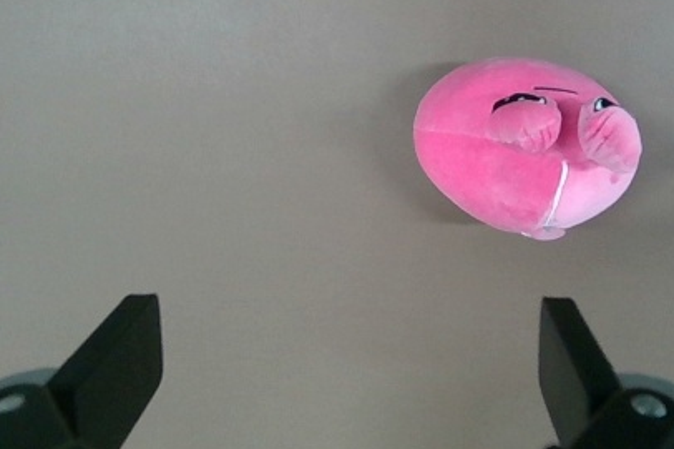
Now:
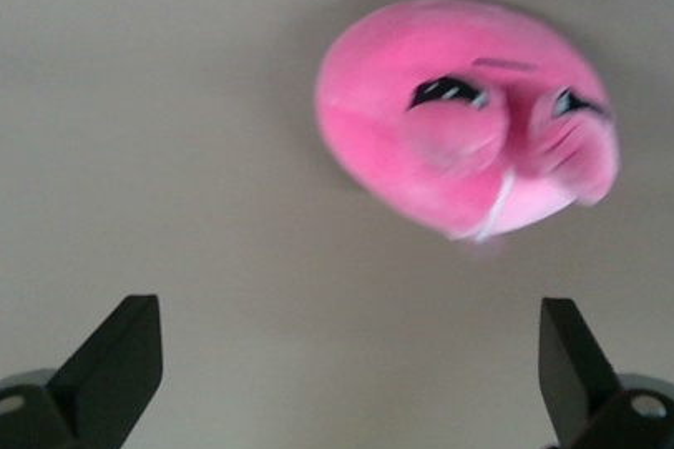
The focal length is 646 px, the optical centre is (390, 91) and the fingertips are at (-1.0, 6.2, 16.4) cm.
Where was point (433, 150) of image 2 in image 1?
[513, 133]
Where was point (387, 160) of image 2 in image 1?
[473, 166]
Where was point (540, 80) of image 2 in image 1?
[582, 98]
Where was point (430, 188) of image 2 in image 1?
[508, 185]
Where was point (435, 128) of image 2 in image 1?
[515, 116]
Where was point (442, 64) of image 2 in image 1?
[511, 90]
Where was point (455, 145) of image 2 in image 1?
[528, 126]
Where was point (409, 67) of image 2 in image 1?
[487, 94]
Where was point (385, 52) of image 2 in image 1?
[469, 88]
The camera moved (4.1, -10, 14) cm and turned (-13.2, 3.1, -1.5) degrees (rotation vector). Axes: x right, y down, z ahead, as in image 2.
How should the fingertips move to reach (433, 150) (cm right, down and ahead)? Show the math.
Match in image 1: (513, 133)
Lens distortion: small
Without the rotation = (513, 133) rotated by (13.2, -3.1, 1.5) degrees = (479, -14)
Disparity in y = -14 − 150 = -164 px
Pixels from centre = -14 − 91 = -105 px
Depth = (focal length × move down − pixels from centre × move ahead) ÷ disparity = (646 × (-10) − (-105) × 14) ÷ (-164) = (-6460 − (-1470)) ÷ (-164) = -4990 ÷ (-164) = 30.4 cm
Right of the camera = (x − centre x) × depth ÷ focal length = (433 − 390) × 30.4 ÷ 646 = 2.0 cm
Down from the camera = (y − centre y) × depth ÷ focal length = (150 − 91) × 30.4 ÷ 646 = 2.8 cm
From the fingertips = (right, down, depth) − fingertips = (2.0, 2.8, 30.4) − (-1.0, 6.2, 16.4) = (3.0, -3.4, 14.0) cm
Is that point where the fingertips would close? no
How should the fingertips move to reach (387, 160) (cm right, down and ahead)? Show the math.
Match in image 1: (473, 166)
Lens distortion: small
Without the rotation = (473, 166) rotated by (13.2, -3.1, 1.5) degrees = (437, 18)
Disparity in y = 18 − 160 = -142 px
Pixels from centre = 18 − 91 = -73 px
Depth = (focal length × move down − pixels from centre × move ahead) ÷ disparity = (646 × (-10) − (-73) × 14) ÷ (-142) = (-6460 − (-1022)) ÷ (-142) = -5438 ÷ (-142) = 38.3 cm
Right of the camera = (x − centre x) × depth ÷ focal length = (387 − 390) × 38.3 ÷ 646 = -0.2 cm
Down from the camera = (y − centre y) × depth ÷ focal length = (160 − 91) × 38.3 ÷ 646 = 4.1 cm
From the fingertips = (right, down, depth) − fingertips = (-0.2, 4.1, 38.3) − (-1.0, 6.2, 16.4) = (0.8, -2.1, 21.9) cm
Is that point where the fingertips would close? no
